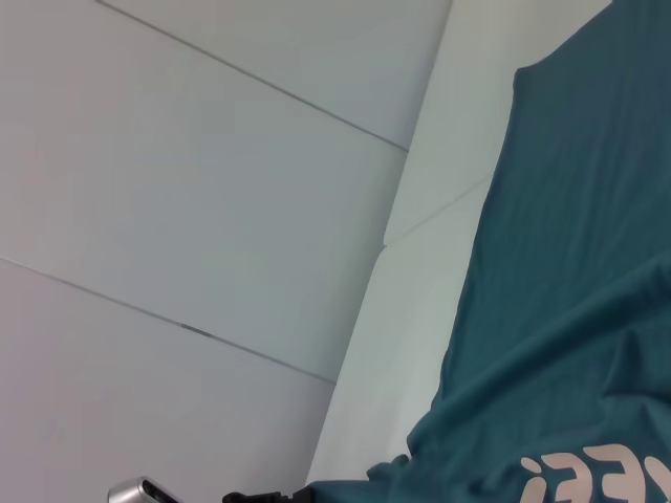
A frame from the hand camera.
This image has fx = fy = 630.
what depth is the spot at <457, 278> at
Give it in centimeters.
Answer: 65.3 cm
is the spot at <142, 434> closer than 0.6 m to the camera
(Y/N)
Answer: N
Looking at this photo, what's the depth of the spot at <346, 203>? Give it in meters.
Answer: 1.018 m
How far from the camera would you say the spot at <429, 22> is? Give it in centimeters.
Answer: 112.7 cm
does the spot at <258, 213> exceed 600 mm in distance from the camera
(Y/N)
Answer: Y
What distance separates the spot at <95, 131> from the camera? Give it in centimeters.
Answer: 91.5 cm
